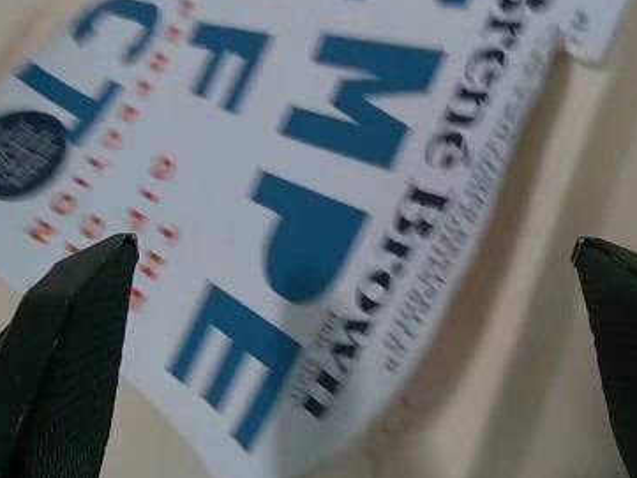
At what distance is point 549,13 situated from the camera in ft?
0.435

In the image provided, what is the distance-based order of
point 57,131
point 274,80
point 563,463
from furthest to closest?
point 57,131
point 274,80
point 563,463

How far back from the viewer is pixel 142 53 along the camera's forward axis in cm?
21.5

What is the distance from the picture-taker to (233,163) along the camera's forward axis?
7.00 inches

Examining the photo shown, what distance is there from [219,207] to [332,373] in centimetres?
5.4

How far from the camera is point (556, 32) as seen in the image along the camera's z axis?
13.1cm

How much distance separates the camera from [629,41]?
12.4cm

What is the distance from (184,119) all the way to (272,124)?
3.4cm

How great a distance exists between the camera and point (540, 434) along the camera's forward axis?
13.0cm

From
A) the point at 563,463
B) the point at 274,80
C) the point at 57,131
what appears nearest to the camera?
the point at 563,463

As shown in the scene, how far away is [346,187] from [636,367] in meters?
0.073

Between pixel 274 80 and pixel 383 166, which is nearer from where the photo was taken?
pixel 383 166

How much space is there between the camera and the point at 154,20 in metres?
0.219

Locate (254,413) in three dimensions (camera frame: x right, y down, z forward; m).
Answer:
(-0.013, 0.036, 0.152)

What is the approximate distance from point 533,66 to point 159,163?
104mm

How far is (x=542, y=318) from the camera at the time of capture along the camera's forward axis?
5.09 inches

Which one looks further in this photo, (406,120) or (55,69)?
(55,69)

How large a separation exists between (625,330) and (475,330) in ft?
0.124

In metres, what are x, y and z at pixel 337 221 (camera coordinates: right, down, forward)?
(0.004, -0.004, 0.151)

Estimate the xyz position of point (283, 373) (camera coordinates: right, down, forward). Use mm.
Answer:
(-7, 27, 150)

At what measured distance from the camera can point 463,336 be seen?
13.3cm

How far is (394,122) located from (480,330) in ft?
0.152

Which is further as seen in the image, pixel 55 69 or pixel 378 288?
pixel 55 69
